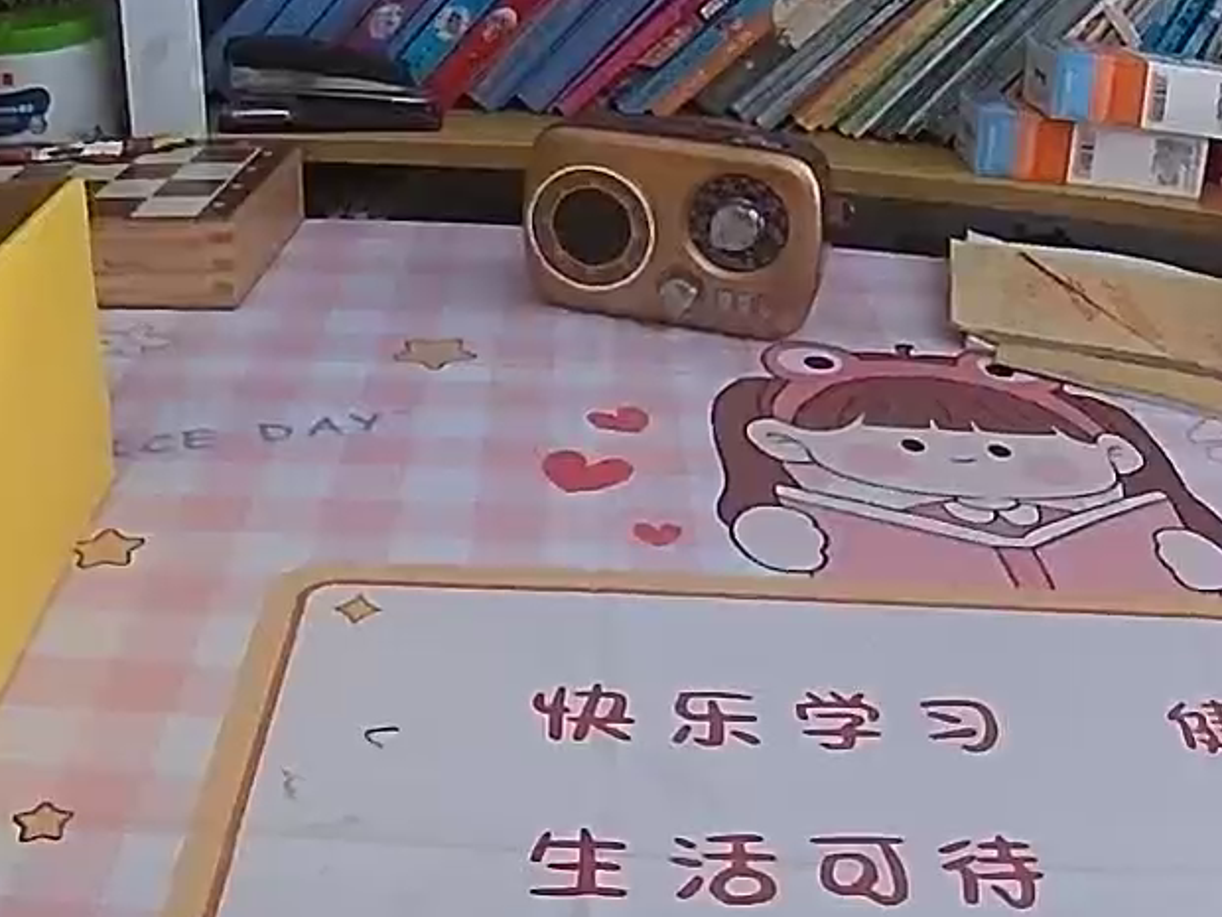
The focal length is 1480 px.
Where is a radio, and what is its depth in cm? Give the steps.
Pixel: (684, 223)
Edge pixels: (526, 200), (820, 242)
Size in the image = sqrt((820 - 526)^2 + (242 - 200)^2) = 297 px
Physical size: about 13.4 cm
Distance from the camera = focal length * physical size / size in the image = 1480 * 13.4 / 297 = 66.8 cm
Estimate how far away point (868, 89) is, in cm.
80.2
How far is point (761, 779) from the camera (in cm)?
39.8
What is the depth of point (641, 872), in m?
0.368
